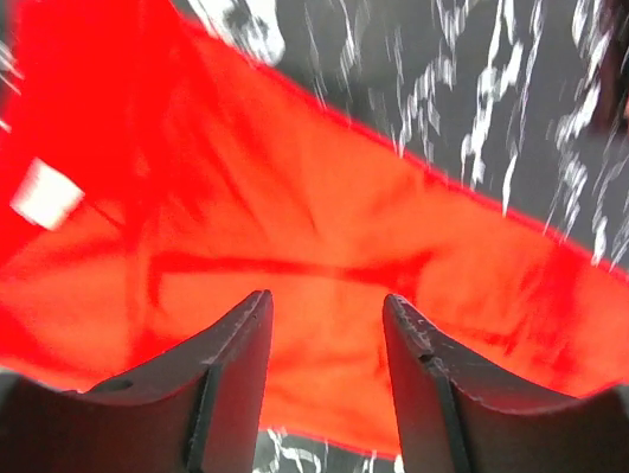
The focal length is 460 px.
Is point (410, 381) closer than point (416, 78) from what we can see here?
Yes

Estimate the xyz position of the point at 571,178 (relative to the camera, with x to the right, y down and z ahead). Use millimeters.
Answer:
(250, -56, 438)

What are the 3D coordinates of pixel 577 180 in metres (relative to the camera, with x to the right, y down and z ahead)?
(0.259, -0.055, 0.442)

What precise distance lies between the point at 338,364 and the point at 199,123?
0.191 m

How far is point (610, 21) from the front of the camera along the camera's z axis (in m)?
0.437

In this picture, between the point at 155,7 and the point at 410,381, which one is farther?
the point at 155,7

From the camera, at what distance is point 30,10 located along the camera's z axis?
9.40 inches

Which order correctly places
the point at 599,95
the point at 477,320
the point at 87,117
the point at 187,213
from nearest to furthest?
the point at 87,117 < the point at 187,213 < the point at 477,320 < the point at 599,95

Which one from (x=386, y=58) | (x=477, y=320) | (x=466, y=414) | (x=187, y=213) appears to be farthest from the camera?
(x=477, y=320)

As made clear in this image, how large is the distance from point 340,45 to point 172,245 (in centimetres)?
17.4

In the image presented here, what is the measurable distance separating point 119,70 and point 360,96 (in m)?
0.156

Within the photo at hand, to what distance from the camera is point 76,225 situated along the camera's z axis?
25.6cm

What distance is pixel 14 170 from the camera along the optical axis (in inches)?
9.56

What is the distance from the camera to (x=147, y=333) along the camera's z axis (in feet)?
0.913

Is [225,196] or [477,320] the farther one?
[477,320]

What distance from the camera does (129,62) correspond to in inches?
10.19

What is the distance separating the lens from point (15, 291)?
0.814 feet

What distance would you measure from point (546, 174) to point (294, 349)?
0.940 ft

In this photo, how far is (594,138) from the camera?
1.463 ft

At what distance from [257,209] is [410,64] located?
16.0cm

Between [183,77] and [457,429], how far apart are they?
0.255 m

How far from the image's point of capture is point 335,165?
32.5 cm

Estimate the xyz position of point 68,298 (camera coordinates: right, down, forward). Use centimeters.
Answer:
(-13.6, 3.4, 25.9)
